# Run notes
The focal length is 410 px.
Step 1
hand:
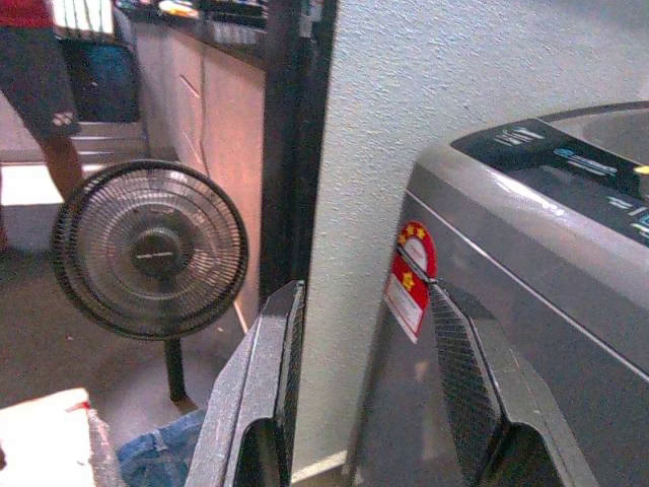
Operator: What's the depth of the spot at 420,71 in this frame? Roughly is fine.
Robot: 49 cm
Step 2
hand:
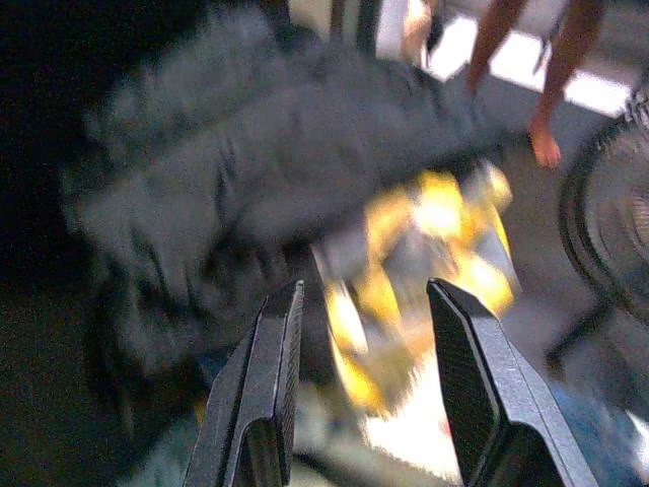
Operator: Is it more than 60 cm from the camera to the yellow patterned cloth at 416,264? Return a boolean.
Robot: false
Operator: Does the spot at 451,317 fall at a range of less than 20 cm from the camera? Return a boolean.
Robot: true
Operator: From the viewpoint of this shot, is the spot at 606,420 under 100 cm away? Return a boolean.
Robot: true
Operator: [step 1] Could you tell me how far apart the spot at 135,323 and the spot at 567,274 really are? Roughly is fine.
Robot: 77 cm
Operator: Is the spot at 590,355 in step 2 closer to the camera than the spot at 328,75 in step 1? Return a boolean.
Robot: false
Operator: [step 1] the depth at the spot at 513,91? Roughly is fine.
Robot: 57 cm
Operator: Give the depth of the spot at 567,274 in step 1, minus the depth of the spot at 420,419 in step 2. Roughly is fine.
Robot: -30 cm
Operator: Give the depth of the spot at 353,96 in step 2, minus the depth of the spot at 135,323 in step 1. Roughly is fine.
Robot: -45 cm
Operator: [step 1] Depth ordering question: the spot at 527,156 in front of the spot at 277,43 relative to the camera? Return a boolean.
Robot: true
